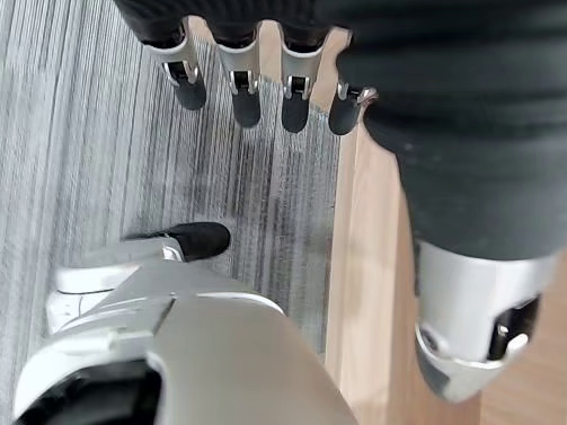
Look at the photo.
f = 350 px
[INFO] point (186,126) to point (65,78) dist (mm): 196
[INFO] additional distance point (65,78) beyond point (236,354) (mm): 430
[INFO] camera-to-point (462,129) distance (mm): 53
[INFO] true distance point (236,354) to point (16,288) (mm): 566
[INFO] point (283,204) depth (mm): 661
